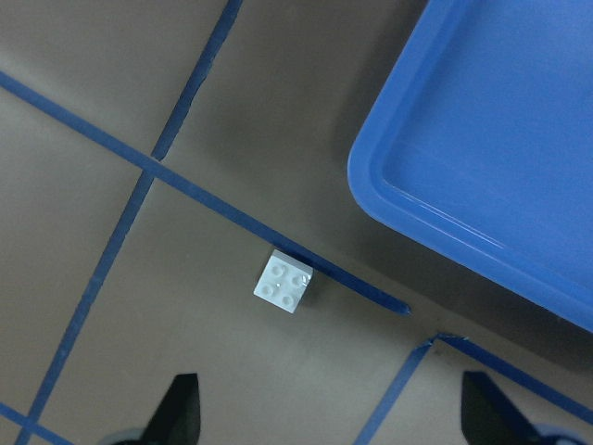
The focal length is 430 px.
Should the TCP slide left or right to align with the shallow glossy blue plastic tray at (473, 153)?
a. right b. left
a
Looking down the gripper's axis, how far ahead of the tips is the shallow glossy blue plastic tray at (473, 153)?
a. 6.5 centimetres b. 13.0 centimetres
b
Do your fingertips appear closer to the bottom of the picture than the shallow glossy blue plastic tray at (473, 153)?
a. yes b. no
a
